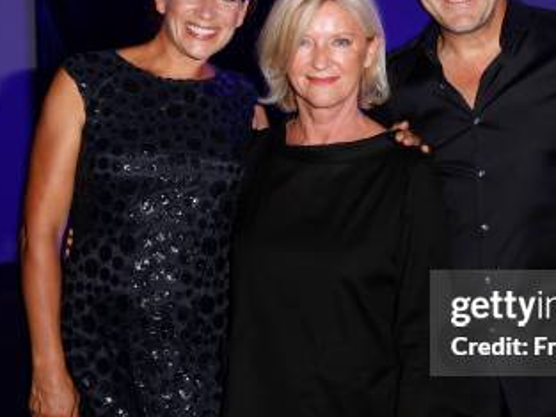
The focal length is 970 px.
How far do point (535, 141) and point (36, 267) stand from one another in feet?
3.39

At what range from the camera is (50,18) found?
328 inches

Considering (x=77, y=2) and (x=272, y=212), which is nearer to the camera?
(x=272, y=212)

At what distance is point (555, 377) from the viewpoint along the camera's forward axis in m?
2.01

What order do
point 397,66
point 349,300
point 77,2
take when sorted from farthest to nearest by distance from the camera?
1. point 77,2
2. point 397,66
3. point 349,300

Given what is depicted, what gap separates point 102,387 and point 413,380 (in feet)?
2.16

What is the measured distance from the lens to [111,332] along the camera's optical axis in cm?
198

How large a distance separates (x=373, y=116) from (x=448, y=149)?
0.18m

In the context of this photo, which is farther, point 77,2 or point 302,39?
point 77,2

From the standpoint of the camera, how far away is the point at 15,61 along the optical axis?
8395 mm

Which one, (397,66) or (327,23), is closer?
(327,23)

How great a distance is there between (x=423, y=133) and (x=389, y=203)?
0.36 meters

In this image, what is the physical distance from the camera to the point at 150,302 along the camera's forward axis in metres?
1.94

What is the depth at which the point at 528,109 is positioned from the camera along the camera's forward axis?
1996mm

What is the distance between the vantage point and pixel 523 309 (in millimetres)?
2007

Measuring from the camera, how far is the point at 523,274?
2009 mm

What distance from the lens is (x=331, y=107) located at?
6.06ft

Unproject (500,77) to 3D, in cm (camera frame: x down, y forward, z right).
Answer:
(-27, 201, 46)

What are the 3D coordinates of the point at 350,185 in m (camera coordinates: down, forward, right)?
(-0.04, 1.78, 0.13)

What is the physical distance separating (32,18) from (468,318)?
23.2 feet

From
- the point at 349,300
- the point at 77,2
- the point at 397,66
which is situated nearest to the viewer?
the point at 349,300

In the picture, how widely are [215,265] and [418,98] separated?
1.83ft

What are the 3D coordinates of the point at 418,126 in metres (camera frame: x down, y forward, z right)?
(-0.17, 2.07, 0.30)
